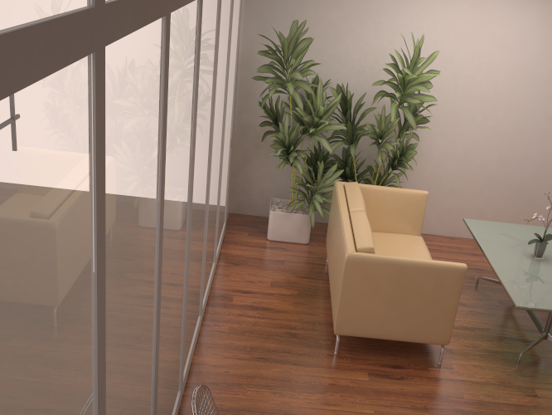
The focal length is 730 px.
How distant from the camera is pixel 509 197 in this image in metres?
7.85

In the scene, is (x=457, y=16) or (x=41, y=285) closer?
(x=41, y=285)

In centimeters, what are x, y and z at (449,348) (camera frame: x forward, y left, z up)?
(556, -135, -109)

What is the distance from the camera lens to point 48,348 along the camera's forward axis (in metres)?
1.59

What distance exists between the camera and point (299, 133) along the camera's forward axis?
7.70 meters

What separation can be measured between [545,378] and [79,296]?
4.36m

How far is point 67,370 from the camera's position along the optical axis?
1.76 metres

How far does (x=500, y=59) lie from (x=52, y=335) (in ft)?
21.7

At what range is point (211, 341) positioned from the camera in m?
5.31

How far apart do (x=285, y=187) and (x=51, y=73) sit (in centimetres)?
645

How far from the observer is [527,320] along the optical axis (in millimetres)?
6173

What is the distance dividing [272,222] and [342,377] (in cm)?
254

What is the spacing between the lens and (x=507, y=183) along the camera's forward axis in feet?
25.6

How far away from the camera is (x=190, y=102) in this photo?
3716 millimetres

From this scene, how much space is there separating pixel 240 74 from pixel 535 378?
412 centimetres

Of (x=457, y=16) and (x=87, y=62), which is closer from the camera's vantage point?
(x=87, y=62)

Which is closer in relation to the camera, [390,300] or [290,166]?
[390,300]

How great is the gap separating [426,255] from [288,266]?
1.30 meters

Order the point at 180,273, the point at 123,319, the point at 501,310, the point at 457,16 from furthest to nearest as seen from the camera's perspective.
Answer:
the point at 457,16 > the point at 501,310 > the point at 180,273 > the point at 123,319

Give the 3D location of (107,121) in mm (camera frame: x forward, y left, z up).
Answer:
(1990, 445, 223)

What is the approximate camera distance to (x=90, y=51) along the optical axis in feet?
5.72

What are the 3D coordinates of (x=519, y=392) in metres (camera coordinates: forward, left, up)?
(5.04, -1.73, -1.30)

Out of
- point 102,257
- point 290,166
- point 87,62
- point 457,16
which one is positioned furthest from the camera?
point 290,166
